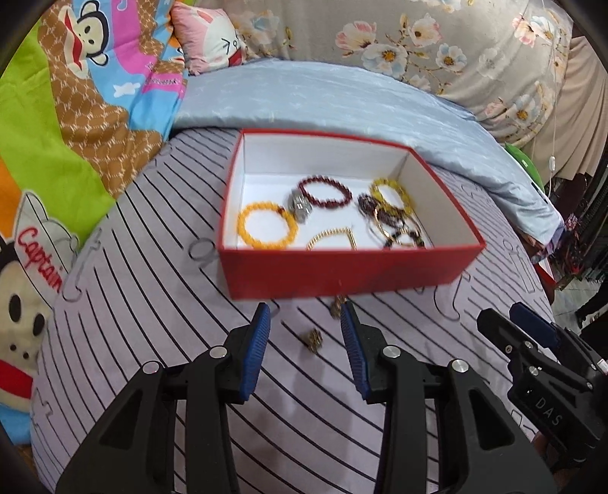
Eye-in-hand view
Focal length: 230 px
**Relative to pixel (x=398, y=102), how far back does pixel (x=470, y=100) sit?**
Roughly 15.2 centimeters.

**What is the Euclidean distance between pixel (x=470, y=100) and pixel (x=294, y=398)?**
That's roughly 139.4 centimeters.

**Which has the larger distance to the camera, pixel (x=213, y=220) or pixel (x=294, y=398)?**
pixel (x=213, y=220)

**I need to know which is nearer the camera, pixel (x=308, y=207) or pixel (x=177, y=349).**
Pixel (x=177, y=349) sits closer.

